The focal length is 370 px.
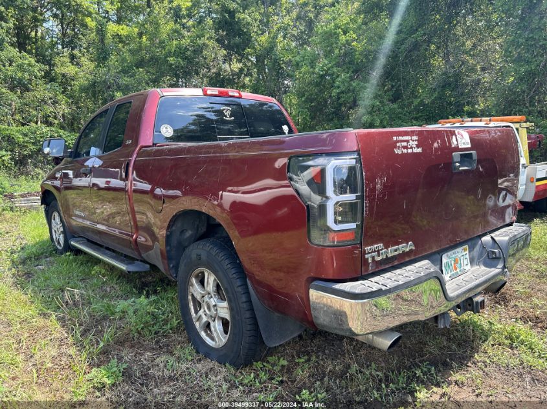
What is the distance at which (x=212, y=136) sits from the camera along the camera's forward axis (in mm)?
3586

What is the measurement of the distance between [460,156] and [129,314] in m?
2.82

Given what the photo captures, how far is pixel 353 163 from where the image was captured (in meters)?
1.78

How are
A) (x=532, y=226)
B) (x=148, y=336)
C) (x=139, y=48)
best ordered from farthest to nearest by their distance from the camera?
(x=139, y=48), (x=532, y=226), (x=148, y=336)

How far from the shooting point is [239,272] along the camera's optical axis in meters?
2.34

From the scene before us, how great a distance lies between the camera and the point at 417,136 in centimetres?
204

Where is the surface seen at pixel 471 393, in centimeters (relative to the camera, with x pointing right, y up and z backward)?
(123, -117, -229)

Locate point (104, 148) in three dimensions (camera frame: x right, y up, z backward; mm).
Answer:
(-1783, 587, -3893)

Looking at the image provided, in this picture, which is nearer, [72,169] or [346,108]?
[72,169]

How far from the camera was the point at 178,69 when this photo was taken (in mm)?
17500

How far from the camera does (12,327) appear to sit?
311 cm

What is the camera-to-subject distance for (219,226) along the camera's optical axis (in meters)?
2.83

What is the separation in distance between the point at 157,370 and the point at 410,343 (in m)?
1.85

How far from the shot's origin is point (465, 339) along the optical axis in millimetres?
2824

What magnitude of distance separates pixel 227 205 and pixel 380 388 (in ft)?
4.92

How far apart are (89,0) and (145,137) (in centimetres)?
2066

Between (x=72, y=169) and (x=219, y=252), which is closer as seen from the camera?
(x=219, y=252)

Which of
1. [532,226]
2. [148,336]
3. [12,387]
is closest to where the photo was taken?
[12,387]

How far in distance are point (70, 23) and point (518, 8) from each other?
21.2 meters

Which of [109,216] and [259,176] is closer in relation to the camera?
[259,176]

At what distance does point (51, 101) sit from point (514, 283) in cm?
1887

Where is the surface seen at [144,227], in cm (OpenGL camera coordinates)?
(-109, -19, -313)

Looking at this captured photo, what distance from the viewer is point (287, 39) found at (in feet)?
57.9
